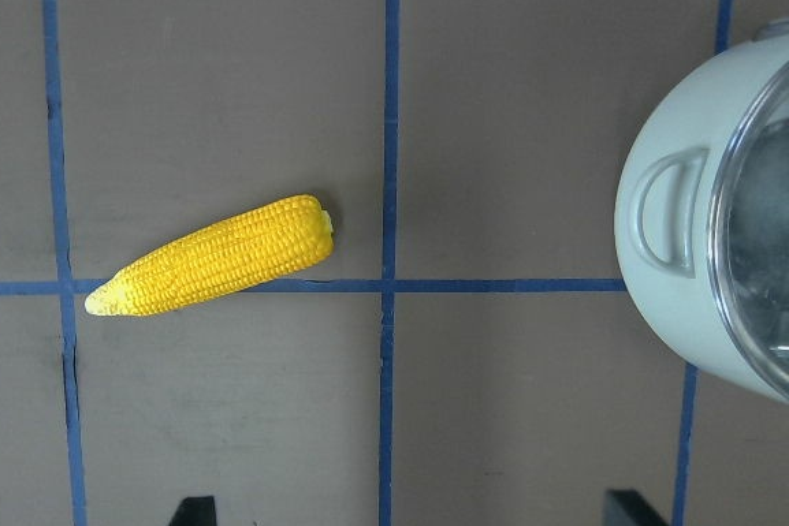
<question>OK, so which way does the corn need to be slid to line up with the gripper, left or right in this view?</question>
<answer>Right</answer>
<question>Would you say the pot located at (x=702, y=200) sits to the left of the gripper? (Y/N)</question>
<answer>N</answer>
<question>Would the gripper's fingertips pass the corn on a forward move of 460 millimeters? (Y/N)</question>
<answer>Y</answer>
